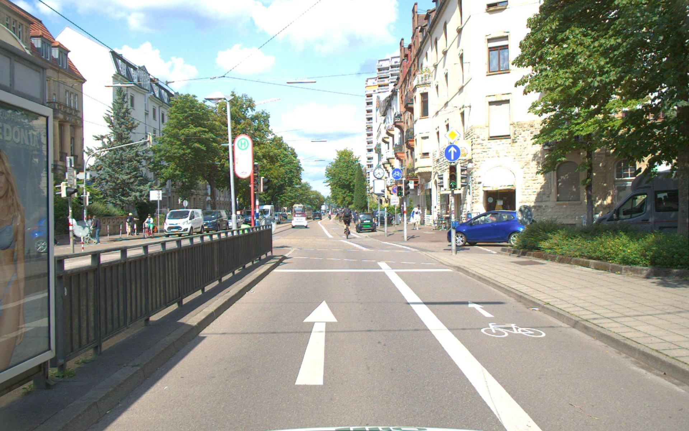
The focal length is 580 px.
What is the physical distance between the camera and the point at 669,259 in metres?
11.3

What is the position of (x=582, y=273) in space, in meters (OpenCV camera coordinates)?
(4.94, 1.24, 12.33)

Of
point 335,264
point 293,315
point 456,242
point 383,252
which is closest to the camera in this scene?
point 293,315

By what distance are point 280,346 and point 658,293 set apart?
6.54 metres

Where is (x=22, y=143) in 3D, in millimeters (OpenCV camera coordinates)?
(-2304, -461, 4077)

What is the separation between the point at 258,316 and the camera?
8359 mm

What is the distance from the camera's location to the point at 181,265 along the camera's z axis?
331 inches

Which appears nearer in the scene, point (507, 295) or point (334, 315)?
point (334, 315)

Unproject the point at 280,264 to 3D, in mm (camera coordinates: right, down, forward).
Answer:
(-2023, 1451, 16793)

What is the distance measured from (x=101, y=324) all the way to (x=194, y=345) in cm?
126

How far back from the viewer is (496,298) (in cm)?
1034

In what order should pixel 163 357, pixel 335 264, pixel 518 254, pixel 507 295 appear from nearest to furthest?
1. pixel 163 357
2. pixel 507 295
3. pixel 335 264
4. pixel 518 254

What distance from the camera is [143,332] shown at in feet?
21.2

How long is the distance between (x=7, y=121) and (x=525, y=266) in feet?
41.1

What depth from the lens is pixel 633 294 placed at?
956cm

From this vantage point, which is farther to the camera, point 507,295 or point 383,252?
point 383,252

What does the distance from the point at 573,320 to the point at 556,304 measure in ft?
3.10

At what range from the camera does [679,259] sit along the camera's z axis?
11.2m

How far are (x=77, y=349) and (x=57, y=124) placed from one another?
183cm

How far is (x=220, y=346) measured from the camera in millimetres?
6477

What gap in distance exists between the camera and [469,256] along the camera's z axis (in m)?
18.7

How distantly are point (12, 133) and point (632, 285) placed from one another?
9.92m
